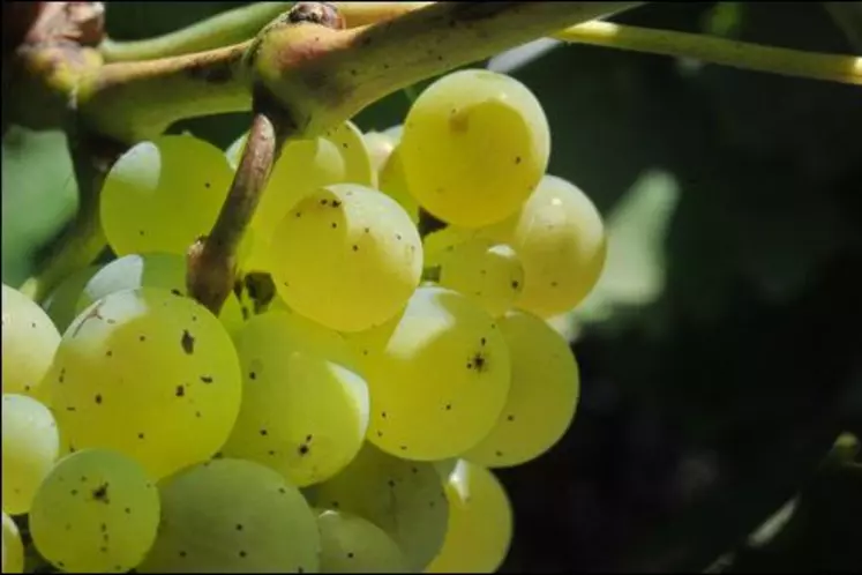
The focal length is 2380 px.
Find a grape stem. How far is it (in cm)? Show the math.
Position in the image: (237, 209)
Opposite edges: (200, 301), (276, 107)
Apparent size = sqrt((276 - 200)**2 + (301 - 107)**2) = 208 px
Physical size ~ 1.7 cm
Depth = focal length * physical size / apparent size = 2380 * 1.7 / 208 = 19.5 cm
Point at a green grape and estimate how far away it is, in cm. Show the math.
Position in the image: (148, 380)
Opposite edges: (60, 348), (238, 412)
Apparent size = sqrt((238 - 60)**2 + (412 - 348)**2) = 189 px
Physical size ~ 1.5 cm
Depth = focal length * physical size / apparent size = 2380 * 1.5 / 189 = 18.9 cm
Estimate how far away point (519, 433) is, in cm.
22.7
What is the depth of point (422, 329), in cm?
20.8
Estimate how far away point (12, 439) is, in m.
0.19
